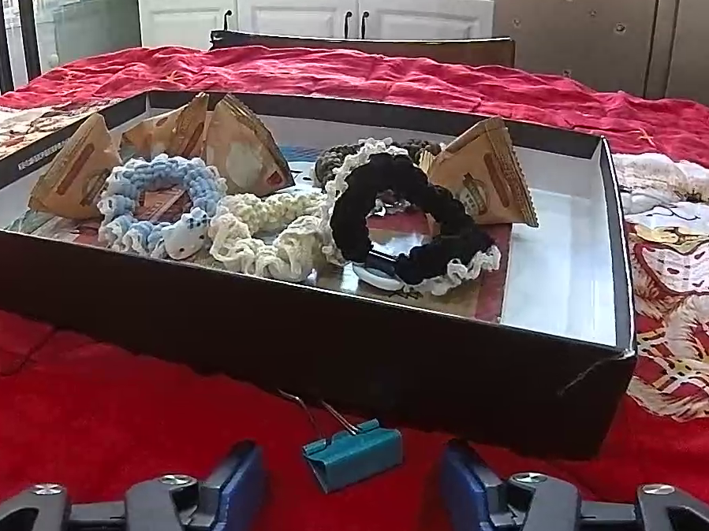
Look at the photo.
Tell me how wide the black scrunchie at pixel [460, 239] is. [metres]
0.051 metres.
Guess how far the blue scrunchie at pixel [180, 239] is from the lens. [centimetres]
24.6 centimetres.
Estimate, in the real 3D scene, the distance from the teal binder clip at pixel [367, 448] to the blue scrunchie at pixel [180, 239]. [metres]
0.134 metres.
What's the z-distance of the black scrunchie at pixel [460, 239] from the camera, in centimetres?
22.4 centimetres.
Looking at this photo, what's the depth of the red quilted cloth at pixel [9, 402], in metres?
0.185 metres.
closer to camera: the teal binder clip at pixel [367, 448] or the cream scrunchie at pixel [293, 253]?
The teal binder clip.
